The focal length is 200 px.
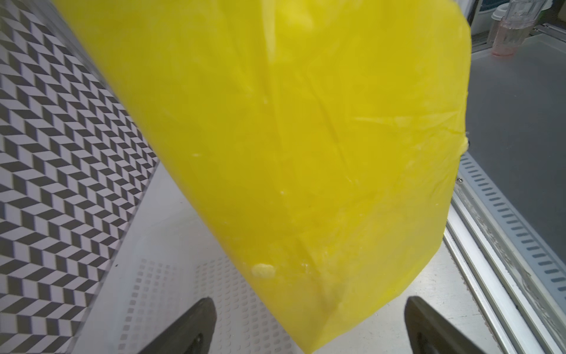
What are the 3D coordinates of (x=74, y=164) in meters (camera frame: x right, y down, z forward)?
(-0.486, -0.037, 0.443)

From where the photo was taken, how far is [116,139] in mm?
536

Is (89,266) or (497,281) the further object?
(89,266)

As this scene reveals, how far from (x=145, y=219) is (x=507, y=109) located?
0.885 metres

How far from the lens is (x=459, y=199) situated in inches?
13.97

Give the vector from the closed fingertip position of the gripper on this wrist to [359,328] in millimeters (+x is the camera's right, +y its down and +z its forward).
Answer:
(97, 145, 187)

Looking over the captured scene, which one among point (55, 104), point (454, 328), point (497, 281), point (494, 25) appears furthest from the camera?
point (494, 25)

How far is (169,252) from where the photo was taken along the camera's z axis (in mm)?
433

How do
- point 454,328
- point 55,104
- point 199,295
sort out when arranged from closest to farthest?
point 454,328 < point 199,295 < point 55,104

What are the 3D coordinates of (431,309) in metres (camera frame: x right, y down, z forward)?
(0.055, 0.046, 0.077)

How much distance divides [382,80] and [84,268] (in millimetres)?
628

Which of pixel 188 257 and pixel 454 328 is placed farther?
pixel 188 257

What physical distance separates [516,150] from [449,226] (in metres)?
0.209

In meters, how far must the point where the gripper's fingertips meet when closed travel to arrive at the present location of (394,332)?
0.271

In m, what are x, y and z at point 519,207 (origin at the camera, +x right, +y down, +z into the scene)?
(0.377, 0.039, 0.325)

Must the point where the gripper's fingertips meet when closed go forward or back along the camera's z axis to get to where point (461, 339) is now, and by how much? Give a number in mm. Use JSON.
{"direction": "back", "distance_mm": 32}

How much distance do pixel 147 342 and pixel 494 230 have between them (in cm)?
59.9

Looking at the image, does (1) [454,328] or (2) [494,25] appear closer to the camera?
(1) [454,328]

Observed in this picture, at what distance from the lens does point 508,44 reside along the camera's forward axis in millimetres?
500

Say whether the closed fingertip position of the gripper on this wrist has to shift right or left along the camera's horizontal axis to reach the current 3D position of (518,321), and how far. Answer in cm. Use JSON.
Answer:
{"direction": "right", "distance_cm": 29.5}

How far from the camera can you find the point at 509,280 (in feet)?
0.912

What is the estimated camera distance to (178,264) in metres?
0.409

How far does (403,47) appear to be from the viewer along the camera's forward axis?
3.21 inches

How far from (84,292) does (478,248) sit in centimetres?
74.4

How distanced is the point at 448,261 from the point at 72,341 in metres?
0.690

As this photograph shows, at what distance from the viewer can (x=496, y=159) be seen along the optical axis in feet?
1.237

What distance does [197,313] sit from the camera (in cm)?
7.7
